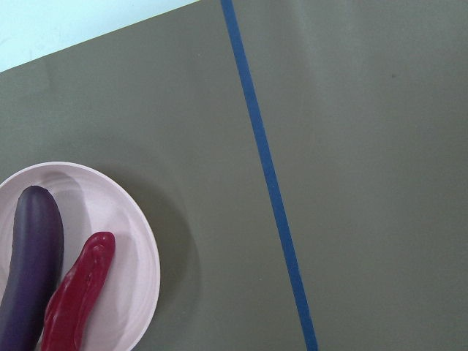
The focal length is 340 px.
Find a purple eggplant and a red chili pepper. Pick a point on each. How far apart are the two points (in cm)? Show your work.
Purple eggplant: at (30, 270), depth ≈ 30.7 cm
Red chili pepper: at (77, 300), depth ≈ 30.9 cm
Difference across the image ≈ 5.0 cm
Depth difference = 30.9 - 30.7 = 0.2 cm
Distance = sqrt(difference across the image^2 + depth difference^2) = sqrt(5.0^2 + 0.2^2) = 5.0 cm
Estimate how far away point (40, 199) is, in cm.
32.0
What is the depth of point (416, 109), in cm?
28.3
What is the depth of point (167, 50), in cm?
32.1
